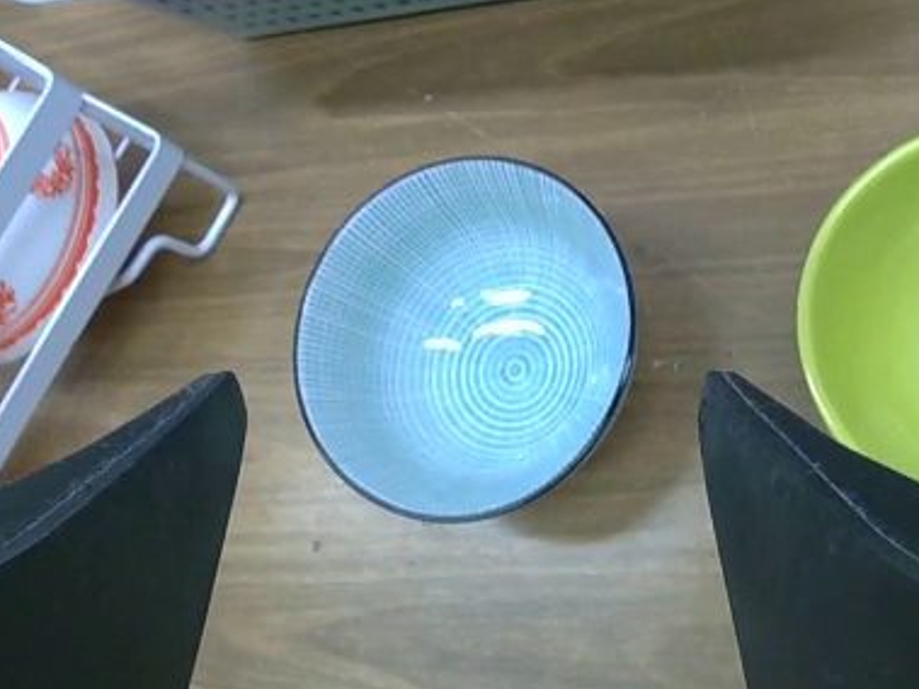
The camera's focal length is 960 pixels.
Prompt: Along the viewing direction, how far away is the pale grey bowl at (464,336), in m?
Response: about 0.326 m

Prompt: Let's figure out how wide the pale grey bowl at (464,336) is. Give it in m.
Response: about 0.109 m

